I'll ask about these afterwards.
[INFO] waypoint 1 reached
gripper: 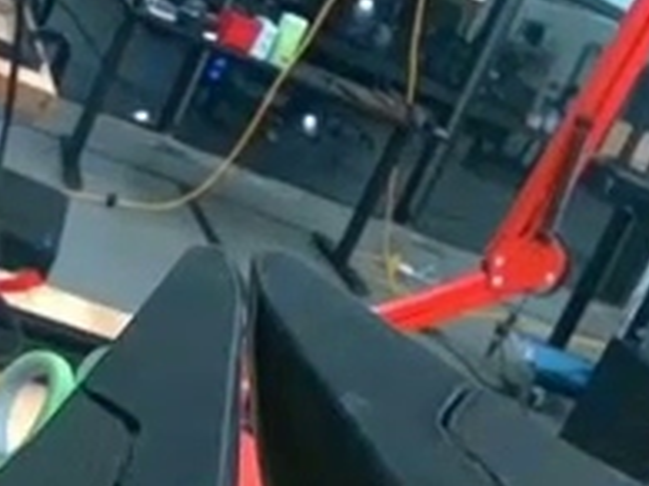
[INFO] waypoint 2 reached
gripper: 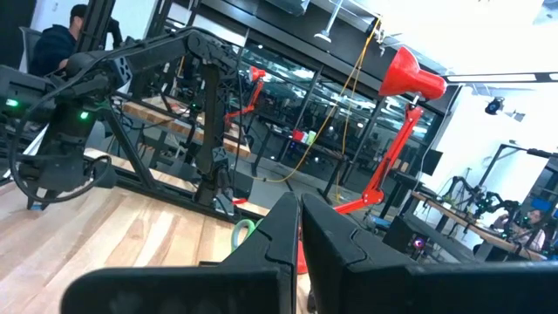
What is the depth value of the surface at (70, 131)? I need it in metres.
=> 0.44 m.
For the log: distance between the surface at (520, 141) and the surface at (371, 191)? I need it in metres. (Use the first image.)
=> 0.67 m.
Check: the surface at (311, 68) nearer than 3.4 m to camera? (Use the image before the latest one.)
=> No.
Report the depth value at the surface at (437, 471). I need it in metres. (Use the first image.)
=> 0.07 m.
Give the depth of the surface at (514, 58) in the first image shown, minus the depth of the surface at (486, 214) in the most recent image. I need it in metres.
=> 1.48 m.
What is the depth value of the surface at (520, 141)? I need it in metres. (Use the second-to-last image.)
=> 4.74 m.
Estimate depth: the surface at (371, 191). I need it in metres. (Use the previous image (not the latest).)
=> 4.67 m.
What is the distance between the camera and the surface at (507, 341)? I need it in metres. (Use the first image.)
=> 4.41 m.
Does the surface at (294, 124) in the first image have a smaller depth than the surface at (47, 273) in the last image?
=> No.
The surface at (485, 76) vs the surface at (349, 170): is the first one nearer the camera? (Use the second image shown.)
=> Yes.
